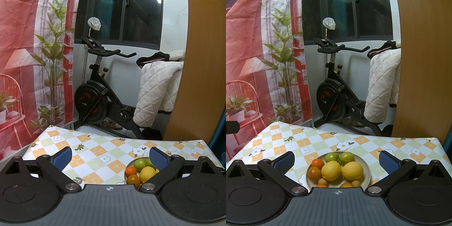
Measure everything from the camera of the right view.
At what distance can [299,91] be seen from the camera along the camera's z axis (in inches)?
46.21

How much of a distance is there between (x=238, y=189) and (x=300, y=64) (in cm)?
119.8

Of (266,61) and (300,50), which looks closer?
(266,61)

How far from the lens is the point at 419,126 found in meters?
0.566

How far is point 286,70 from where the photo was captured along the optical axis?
1.021 m

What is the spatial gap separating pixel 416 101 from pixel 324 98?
110.9 cm

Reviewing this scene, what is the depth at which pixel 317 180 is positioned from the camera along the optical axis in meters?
0.337

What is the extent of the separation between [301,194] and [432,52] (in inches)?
24.42

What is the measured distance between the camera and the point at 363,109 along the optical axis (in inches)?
45.78

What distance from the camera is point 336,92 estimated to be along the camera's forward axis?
51.74 inches

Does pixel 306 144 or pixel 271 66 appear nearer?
pixel 306 144

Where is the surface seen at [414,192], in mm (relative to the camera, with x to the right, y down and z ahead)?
(37, 38, 46)

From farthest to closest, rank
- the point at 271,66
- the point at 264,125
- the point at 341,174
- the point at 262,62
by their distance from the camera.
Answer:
the point at 264,125 → the point at 271,66 → the point at 262,62 → the point at 341,174

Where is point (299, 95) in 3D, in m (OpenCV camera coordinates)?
(-0.375, -0.165, 1.186)

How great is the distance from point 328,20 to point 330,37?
10.55 inches

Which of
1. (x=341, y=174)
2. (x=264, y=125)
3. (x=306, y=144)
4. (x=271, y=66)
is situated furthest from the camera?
(x=264, y=125)

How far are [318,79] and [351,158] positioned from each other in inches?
55.77

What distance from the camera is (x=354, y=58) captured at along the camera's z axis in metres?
1.376

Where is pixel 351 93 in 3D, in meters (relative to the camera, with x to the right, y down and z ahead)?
(0.119, -0.183, 1.223)

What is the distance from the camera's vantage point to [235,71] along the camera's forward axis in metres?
0.692

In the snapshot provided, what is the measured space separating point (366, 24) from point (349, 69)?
604 millimetres

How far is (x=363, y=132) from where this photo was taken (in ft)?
4.584

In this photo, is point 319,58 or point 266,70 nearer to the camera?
point 266,70
